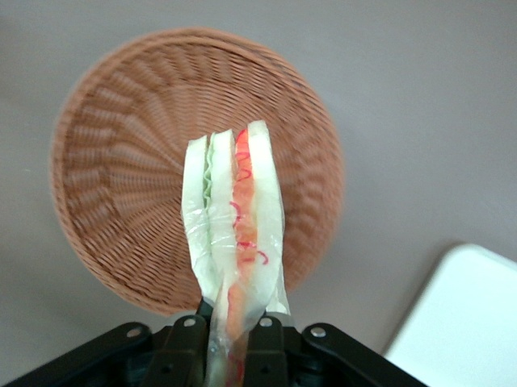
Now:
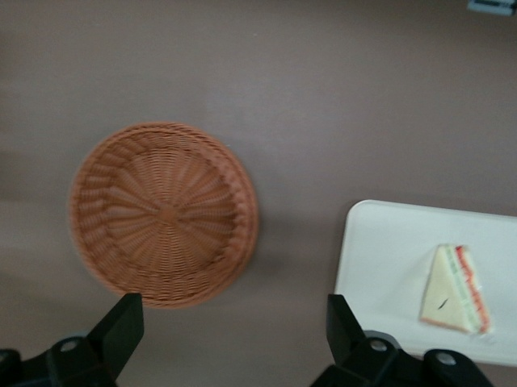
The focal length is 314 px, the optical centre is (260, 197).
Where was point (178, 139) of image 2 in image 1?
[255, 74]
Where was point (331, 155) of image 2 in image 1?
[452, 169]
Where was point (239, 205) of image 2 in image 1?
[309, 200]
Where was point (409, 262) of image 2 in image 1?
[497, 342]
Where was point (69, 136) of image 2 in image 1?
[87, 19]
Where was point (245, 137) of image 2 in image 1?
[344, 106]
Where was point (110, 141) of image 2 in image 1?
[152, 42]
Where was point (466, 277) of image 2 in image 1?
out of view
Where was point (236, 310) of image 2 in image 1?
hidden
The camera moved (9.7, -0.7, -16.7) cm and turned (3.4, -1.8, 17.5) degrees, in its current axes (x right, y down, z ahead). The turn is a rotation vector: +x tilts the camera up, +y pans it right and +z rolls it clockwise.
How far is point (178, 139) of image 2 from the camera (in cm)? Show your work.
Match in image 1: (255, 74)
Lens distortion: small
Corrected for the turn = (255, 74) rotated by (-3.4, 1.8, -17.5) degrees = (232, 100)
Parallax in x = 232 - 178 = 54 px
Pixels from centre = 232 - 260 = -28 px
Depth = (focal length · move right - pixels from centre · move ahead) / parallax = (314 · 9.7 - (-28) · (-16.7)) / 54 = (3045.8 - 467.6) / 54 = 2578.2 / 54 = 47.7 cm
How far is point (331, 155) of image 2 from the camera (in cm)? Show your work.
Match in image 1: (452, 169)
Lens distortion: small
Corrected for the turn = (452, 169) rotated by (-3.4, 1.8, -17.5) degrees = (449, 129)
Parallax in x = 449 - 331 = 118 px
Pixels from centre = 449 - 260 = 189 px
Depth = (focal length · move right - pixels from centre · move ahead) / parallax = (314 · 9.7 - 189 · (-16.7)) / 118 = (3045.8 - (-3156.3)) / 118 = 6202.1 / 118 = 52.6 cm
